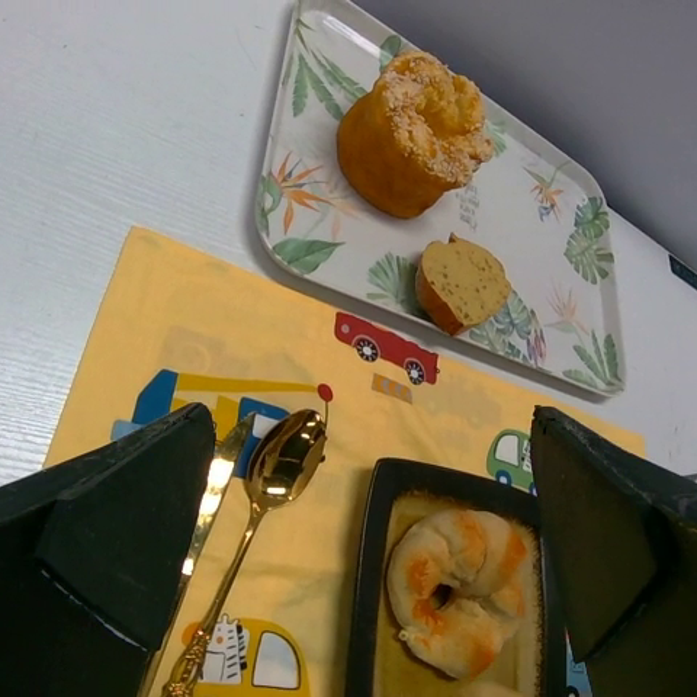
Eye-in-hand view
the gold spoon at (x=286, y=458) camera range:
0.35 metres
finger-to-dark square plate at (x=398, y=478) gap:
0.26 metres
finger-to-frilly orange cake gap:
0.33 metres
the gold spoon at (x=286, y=458) offset left or right of the jaws:
0.06 metres left
